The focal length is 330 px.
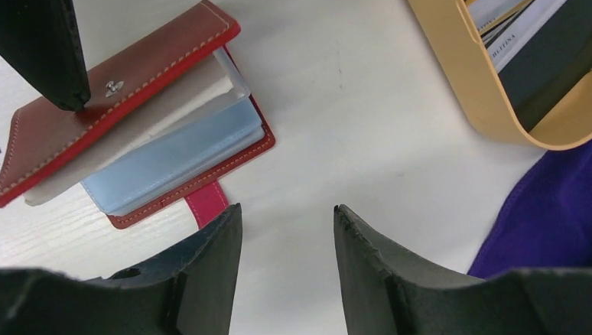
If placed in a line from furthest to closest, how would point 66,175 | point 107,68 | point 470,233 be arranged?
point 470,233
point 107,68
point 66,175

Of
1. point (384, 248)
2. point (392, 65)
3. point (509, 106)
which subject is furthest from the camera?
point (392, 65)

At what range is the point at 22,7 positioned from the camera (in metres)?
0.100

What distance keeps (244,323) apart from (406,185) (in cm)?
13.7

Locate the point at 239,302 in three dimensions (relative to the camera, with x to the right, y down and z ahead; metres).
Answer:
(-0.035, 0.085, 0.205)

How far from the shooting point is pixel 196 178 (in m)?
0.185

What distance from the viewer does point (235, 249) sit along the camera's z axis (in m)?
0.129

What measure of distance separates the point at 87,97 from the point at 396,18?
169 millimetres

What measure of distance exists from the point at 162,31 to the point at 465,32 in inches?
5.68

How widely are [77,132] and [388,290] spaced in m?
0.107

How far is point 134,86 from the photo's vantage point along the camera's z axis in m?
0.113

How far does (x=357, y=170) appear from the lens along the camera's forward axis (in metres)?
0.207

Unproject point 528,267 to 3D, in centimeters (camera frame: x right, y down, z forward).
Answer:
(16.4, 7.0, 23.3)

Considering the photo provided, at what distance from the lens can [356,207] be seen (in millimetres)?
211

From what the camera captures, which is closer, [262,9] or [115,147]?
[115,147]

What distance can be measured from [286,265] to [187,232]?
0.064 m

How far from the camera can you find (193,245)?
0.310 ft

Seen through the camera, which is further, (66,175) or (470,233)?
(470,233)

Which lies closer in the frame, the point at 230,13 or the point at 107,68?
the point at 107,68

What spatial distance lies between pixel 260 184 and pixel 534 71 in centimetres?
17.5

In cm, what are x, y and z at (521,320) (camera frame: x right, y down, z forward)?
(2.3, 1.6, 3.4)

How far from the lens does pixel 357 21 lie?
0.194m

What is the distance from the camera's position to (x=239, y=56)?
7.26 inches
